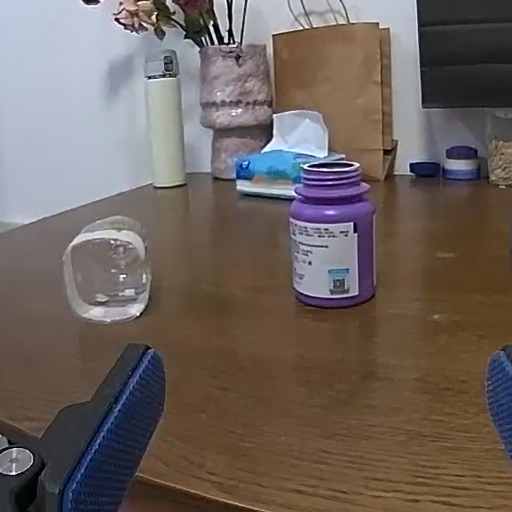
Query: will need to grip the jar at (332, 212), how wide is it
(Unit: metres) Round it.
Result: 0.06
Query: I'd like the real length of the jar at (332, 212), please. (Unit: metres) Round it.
Result: 0.11
Query: Estimate depth: the brown paper bag at (336, 67). (Unit: metres) Round it.
Result: 0.91
Query: Report the depth value at the jar at (332, 212). (Unit: metres) Round it.
Result: 0.38
